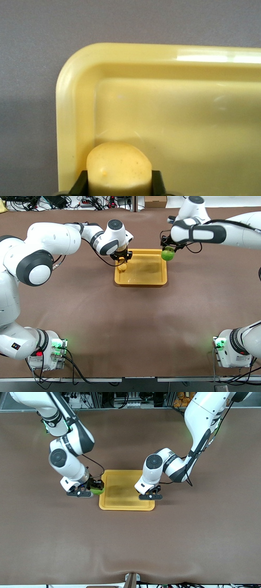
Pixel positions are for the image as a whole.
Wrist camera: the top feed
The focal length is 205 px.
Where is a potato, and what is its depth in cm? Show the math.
Position in the image: (118, 177)
Opposite edges: (88, 189), (151, 189)
Span in the image = 151 − 88 = 63 px
Actual span ≈ 4.2 cm
Depth = focal length × actual span / span in the image = 205 × 4.2 / 63 = 13.7 cm
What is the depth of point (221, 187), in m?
0.20
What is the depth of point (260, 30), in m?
0.18
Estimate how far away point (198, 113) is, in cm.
19.0
